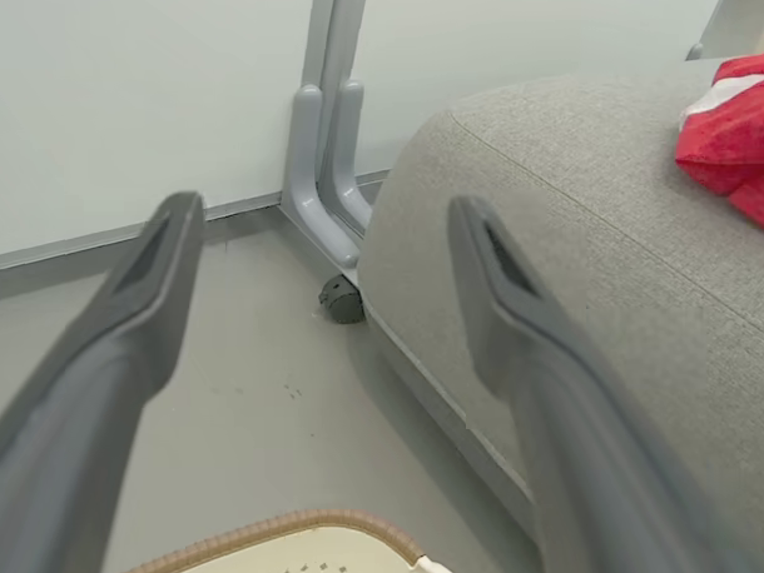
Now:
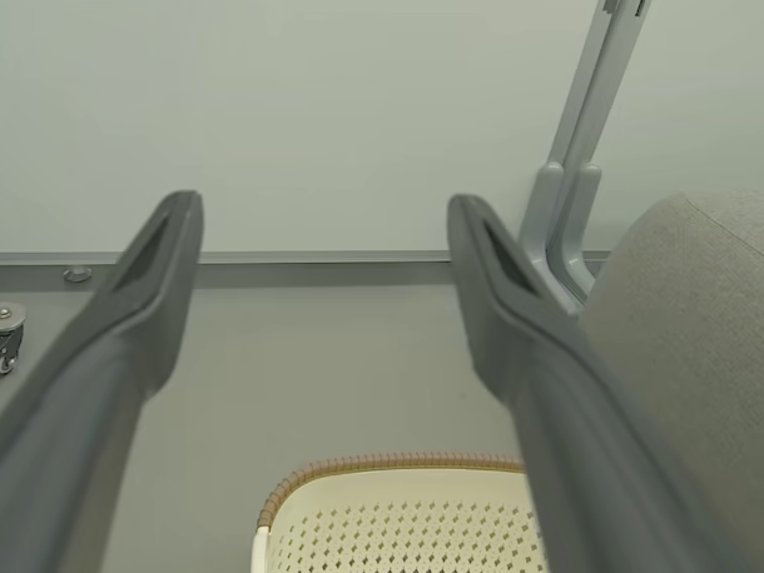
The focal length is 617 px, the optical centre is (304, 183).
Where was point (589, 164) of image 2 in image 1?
[349, 81]
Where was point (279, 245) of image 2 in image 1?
out of view
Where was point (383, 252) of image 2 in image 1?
[123, 226]
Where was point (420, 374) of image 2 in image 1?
[187, 373]
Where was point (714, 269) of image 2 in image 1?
[494, 205]
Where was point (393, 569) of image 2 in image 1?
out of view
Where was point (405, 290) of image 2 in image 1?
hidden
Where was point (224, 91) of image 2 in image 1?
out of view
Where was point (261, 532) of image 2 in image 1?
out of view
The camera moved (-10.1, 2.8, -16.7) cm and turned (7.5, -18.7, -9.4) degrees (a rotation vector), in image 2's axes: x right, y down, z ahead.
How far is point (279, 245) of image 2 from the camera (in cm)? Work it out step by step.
Same point in image 1: out of view, so can't triangulate
Depth ≈ 85.5 cm
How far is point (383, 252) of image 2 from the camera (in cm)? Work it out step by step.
Same point in image 1: (123, 226)
Lens distortion: small
Without the rotation = (123, 226) rotated by (-7.5, 18.7, 9.4) degrees = (317, 292)
Disparity in x = 317 − 383 = -66 px
Pixels from centre = 317 − 304 = 13 px
Depth = (focal length × move right − pixels from centre × move ahead) ÷ disparity = (617 × (-10.1) − 13 × (-16.7)) ÷ (-66) = (-6231.7 − (-217.1)) ÷ (-66) = -6014.6 ÷ (-66) = 91.1 cm
